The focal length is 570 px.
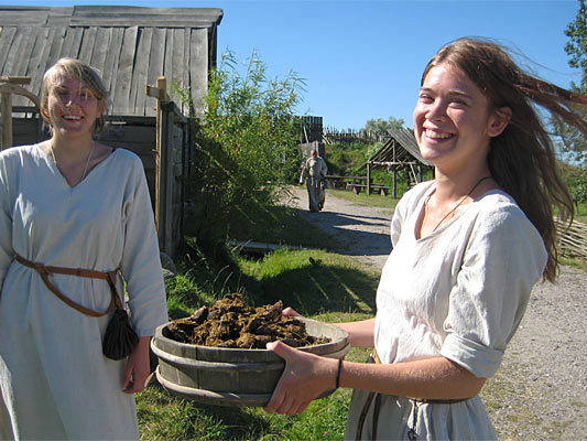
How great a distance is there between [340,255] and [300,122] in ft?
8.97

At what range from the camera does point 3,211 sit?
89.6 inches

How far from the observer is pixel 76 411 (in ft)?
7.17

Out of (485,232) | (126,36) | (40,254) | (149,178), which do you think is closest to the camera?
(485,232)

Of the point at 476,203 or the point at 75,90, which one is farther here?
the point at 75,90

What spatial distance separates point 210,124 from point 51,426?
754 centimetres

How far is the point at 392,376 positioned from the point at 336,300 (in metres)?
6.60

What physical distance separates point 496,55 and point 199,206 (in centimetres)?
811

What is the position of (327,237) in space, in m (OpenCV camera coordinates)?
(0.80, 0.40, 13.32)

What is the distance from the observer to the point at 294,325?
202cm

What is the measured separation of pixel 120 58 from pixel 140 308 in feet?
32.1

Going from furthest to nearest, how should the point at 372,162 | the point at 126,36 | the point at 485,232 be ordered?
the point at 372,162 → the point at 126,36 → the point at 485,232

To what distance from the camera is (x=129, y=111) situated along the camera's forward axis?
1003 cm

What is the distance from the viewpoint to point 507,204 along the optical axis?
144cm

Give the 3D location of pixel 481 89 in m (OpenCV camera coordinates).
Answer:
(0.52, -0.36, 1.59)

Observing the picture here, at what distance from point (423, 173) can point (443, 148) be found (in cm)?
3106

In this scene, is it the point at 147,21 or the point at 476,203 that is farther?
the point at 147,21

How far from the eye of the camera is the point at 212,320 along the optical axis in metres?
2.09

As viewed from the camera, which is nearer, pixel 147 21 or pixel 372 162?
pixel 147 21

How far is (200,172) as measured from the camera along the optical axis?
30.5 ft

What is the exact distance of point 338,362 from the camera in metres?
1.54

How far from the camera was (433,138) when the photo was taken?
5.37ft

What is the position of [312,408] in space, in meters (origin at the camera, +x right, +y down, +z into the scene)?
(0.14, 1.41, 4.28)
